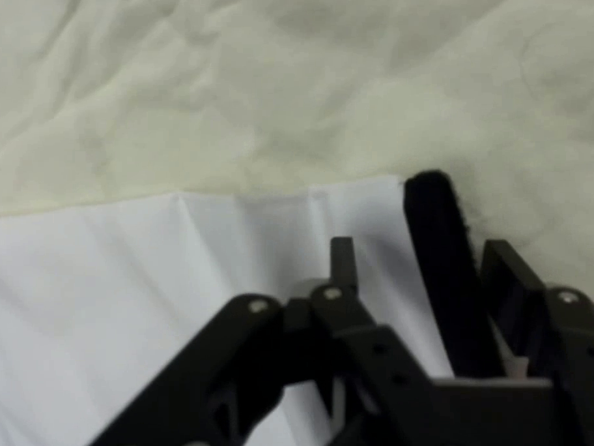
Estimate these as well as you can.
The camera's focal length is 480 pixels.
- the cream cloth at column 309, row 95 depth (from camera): 177 millimeters.
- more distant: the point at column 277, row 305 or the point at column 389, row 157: The point at column 389, row 157.
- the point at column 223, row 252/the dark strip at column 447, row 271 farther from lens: The point at column 223, row 252.
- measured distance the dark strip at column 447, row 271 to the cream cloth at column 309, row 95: 81 millimeters.
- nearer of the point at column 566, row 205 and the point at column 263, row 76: The point at column 566, row 205.
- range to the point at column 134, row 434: 81 millimeters.
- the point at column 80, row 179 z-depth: 225 millimeters.
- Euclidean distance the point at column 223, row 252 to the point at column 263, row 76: 72 millimeters.
